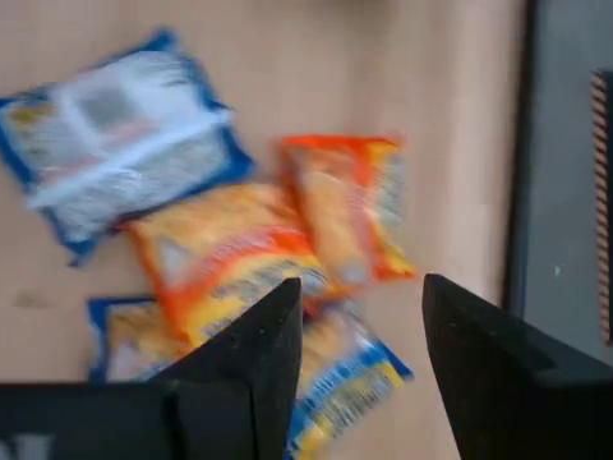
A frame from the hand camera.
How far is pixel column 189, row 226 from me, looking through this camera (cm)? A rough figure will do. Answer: 27 centimeters
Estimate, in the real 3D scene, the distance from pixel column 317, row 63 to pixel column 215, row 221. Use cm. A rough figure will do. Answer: 18 centimeters
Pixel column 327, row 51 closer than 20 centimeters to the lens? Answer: no
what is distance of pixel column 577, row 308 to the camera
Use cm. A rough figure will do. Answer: 189 centimeters
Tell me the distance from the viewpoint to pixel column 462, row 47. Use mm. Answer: 449 millimeters
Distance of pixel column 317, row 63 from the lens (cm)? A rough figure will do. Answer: 37 centimeters
